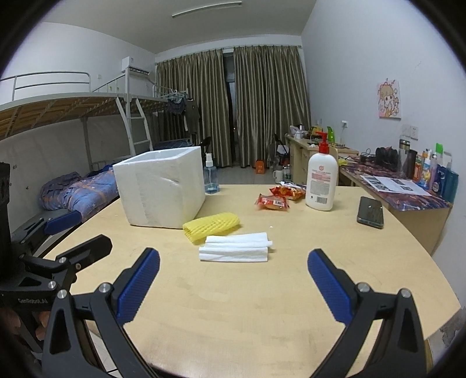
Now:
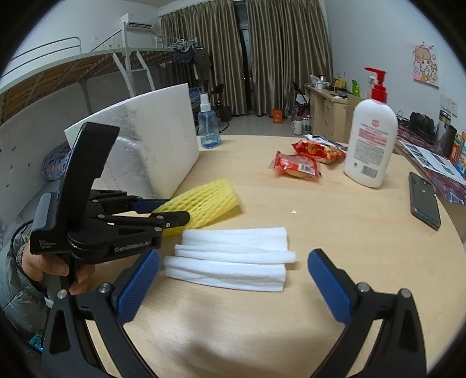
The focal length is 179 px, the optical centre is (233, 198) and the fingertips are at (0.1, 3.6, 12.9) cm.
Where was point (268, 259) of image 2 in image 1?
[258, 244]
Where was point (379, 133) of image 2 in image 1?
[324, 174]
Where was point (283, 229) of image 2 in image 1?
[265, 233]
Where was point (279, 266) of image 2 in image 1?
[264, 246]
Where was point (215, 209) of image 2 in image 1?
[225, 225]
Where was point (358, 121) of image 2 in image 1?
[311, 168]
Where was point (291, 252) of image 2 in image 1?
[270, 241]
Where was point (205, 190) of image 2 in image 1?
[217, 215]
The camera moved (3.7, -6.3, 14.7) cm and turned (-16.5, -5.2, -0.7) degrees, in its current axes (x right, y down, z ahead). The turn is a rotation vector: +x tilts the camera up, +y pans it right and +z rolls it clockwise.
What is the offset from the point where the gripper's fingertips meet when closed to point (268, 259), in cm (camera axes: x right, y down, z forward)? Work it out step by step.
Match in image 1: (258, 244)
Lens distortion: small
With the camera's turn undone = (258, 244) rotated by (16.5, 5.2, 0.7) degrees = (274, 192)
Parallax in y = 192 - 259 = -67 px
Pixels from centre = 192 - 198 = -6 px
Depth = (focal length * move down - pixels from centre * move ahead) / parallax = (179 * (-6.3) - (-6) * 14.7) / (-67) = (-1127.7 - (-88.2)) / (-67) = -1039.5 / (-67) = 15.5 cm
Right of the camera ~ 3.2 cm
Down from the camera ~ 5.6 cm
Offset = (right, down, depth) - fingertips = (3.2, 5.6, 15.5) - (0.1, 3.6, 12.9) = (3.1, 2.0, 2.6) cm
Would closing now pinch that exact spot? no
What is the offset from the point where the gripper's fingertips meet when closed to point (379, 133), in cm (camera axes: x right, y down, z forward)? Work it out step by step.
Match in image 1: (324, 174)
Lens distortion: too large to triangulate
Estimated depth ~ 18.3 cm
Right of the camera ~ 21.5 cm
Down from the camera ~ -9.5 cm
Offset = (right, down, depth) - fingertips = (21.5, -9.5, 18.3) - (0.1, 3.6, 12.9) = (21.4, -13.1, 5.4) cm
Would closing now pinch that exact spot? no
